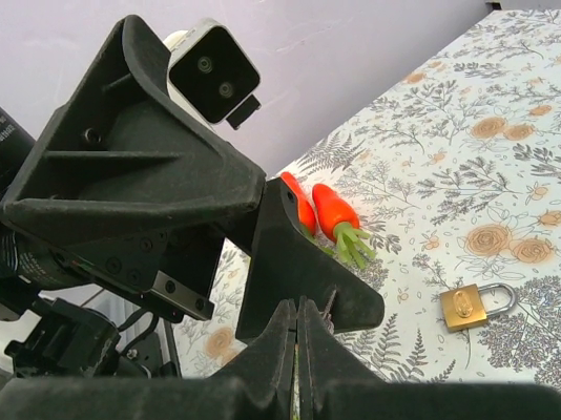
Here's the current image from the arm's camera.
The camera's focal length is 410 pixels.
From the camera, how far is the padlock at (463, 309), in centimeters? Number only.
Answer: 33.3
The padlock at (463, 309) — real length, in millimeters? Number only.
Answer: 58
